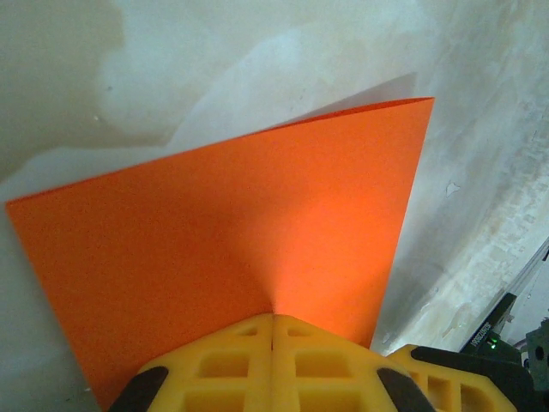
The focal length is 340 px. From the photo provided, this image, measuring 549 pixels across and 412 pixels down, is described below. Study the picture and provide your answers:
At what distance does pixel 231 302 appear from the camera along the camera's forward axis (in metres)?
0.079

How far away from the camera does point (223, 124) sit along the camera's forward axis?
0.200ft

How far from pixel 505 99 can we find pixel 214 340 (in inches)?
6.50

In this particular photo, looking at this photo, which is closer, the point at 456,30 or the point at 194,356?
the point at 194,356

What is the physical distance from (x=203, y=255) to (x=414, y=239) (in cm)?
10.5

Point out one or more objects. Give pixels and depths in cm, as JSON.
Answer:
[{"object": "pale counter", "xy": [172, 69], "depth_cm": 5.1}, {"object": "paper", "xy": [241, 233], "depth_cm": 7.3}]

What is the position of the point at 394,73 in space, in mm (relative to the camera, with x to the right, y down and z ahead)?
(33, -36, 89)

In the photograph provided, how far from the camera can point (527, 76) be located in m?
0.162

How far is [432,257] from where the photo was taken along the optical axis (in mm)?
168

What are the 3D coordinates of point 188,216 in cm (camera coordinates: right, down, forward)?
(-1.5, 0.1, 6.2)

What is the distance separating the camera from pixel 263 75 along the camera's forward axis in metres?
0.063

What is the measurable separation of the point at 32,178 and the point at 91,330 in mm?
29

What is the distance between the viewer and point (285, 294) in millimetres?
92

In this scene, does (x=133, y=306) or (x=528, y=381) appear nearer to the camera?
(x=133, y=306)

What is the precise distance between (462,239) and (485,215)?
0.028m

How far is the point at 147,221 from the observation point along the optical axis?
0.057m

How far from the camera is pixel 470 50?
113 mm
